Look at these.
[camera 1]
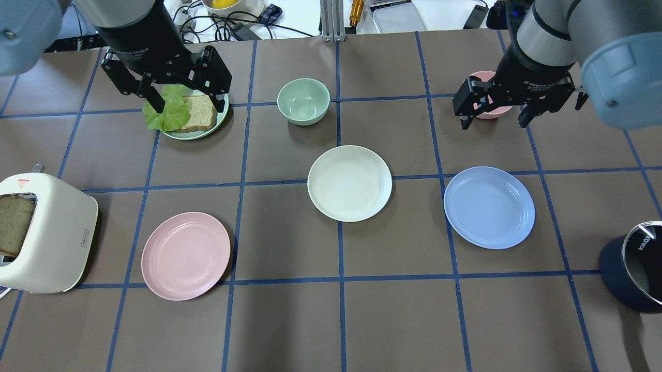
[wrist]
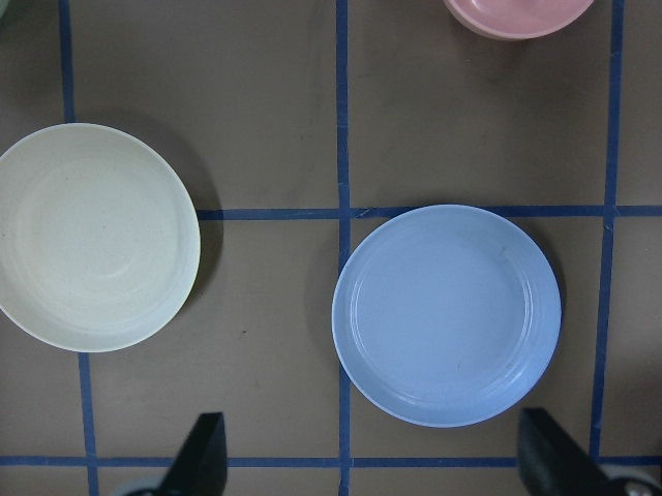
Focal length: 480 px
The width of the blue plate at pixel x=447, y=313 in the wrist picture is 20.3 cm.
